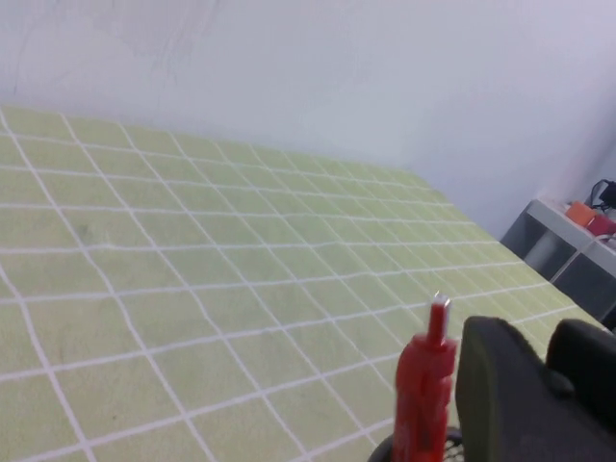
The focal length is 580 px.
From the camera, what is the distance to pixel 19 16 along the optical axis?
60.9 cm

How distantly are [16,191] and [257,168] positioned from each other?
1.121ft

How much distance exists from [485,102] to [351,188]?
331mm

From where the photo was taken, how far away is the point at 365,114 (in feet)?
3.16

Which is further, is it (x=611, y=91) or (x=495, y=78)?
(x=611, y=91)

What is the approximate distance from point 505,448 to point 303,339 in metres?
0.48

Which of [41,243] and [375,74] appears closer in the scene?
[41,243]

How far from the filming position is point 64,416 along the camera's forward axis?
0.40 meters

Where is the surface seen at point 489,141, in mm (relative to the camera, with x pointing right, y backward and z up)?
(371, -1160, 193)

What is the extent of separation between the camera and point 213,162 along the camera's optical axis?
0.78m

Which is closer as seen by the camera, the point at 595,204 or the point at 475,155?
the point at 475,155

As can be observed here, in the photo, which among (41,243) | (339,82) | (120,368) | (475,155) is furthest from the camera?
(475,155)

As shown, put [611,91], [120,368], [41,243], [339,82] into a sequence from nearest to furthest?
[120,368], [41,243], [339,82], [611,91]

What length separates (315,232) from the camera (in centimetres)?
77.7

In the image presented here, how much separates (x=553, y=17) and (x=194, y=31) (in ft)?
2.25

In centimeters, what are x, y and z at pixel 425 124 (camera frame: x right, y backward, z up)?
(22.2, -104.7, 20.5)

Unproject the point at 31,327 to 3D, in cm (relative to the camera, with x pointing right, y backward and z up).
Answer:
(-20.5, -44.6, -6.7)

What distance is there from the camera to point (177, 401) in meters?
0.44

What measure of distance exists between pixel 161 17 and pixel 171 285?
0.34 metres

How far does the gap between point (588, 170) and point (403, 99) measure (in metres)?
0.68

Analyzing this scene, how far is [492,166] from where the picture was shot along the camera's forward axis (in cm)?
120.9

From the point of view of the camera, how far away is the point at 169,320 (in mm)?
509

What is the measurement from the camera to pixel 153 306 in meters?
0.52
